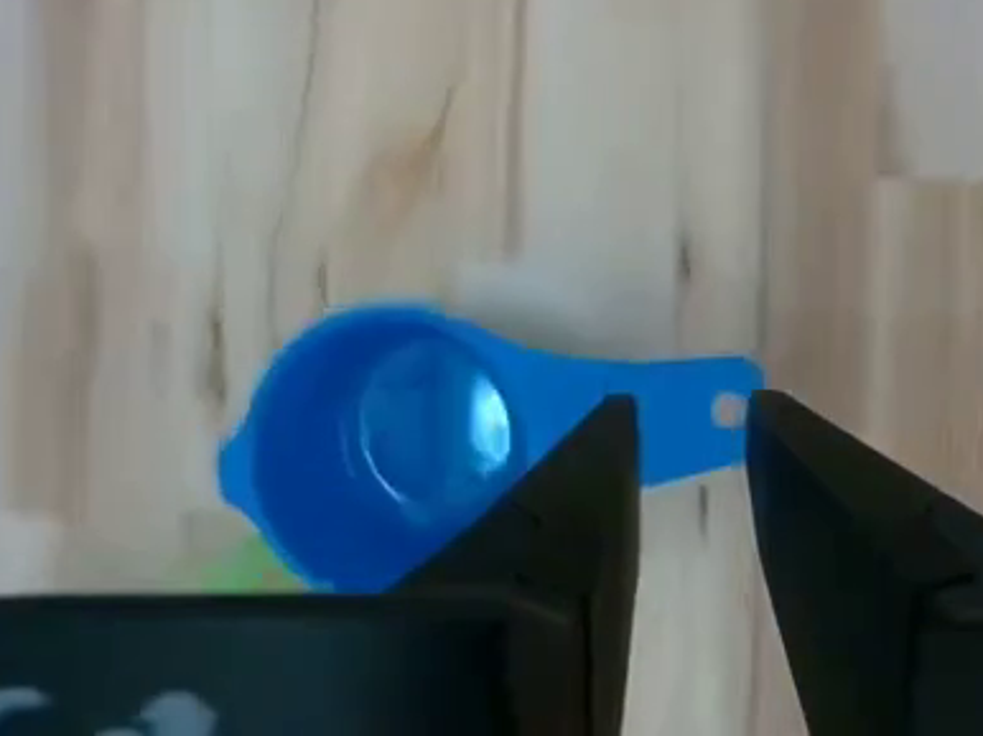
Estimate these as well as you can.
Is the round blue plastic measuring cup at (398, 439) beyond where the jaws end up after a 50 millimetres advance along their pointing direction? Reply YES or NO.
YES
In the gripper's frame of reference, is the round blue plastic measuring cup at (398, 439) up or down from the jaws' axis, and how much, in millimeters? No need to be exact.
down 75 millimetres
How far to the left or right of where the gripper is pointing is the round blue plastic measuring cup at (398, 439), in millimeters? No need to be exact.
left 77 millimetres
